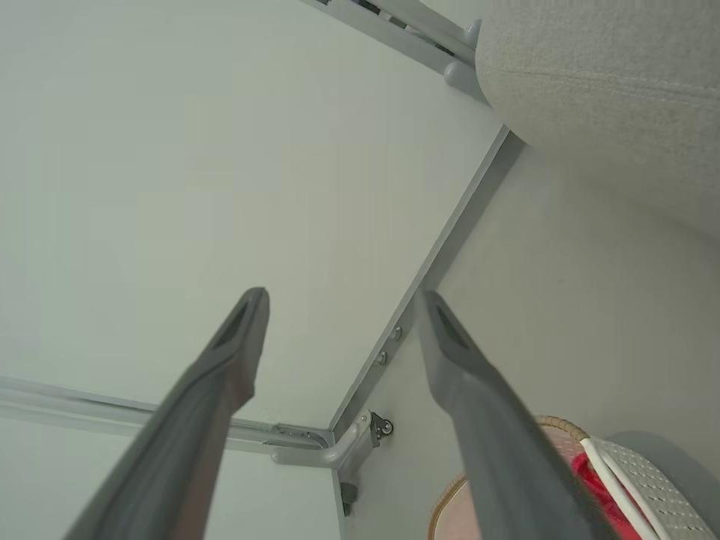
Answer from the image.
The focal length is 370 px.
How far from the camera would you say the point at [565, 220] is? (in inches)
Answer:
About 24.1 in
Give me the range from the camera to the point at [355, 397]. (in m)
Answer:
About 1.009 m
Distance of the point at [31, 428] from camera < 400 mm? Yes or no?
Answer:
No
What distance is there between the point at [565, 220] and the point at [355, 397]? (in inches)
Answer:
About 26.7 in
